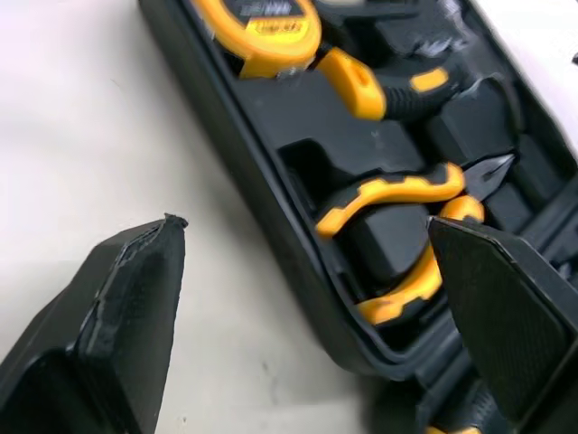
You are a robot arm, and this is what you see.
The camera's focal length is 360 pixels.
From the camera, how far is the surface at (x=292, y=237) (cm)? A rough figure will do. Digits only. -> 12
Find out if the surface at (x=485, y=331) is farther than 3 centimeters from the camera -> yes
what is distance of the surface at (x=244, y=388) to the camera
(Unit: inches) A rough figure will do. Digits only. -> 5
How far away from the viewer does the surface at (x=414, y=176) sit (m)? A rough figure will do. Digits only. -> 0.16
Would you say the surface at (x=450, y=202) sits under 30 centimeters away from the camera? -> yes
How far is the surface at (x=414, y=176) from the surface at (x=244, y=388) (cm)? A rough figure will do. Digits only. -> 11
